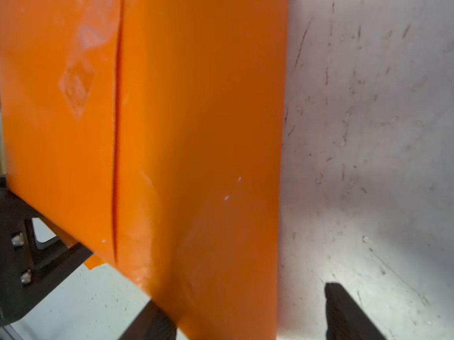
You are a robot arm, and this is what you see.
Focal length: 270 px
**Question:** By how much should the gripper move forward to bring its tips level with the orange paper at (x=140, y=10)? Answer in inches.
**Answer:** 0.4 inches ahead.

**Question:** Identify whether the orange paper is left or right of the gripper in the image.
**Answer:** From what I can see, left.

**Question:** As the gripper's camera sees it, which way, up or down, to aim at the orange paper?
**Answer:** In the picture, up.

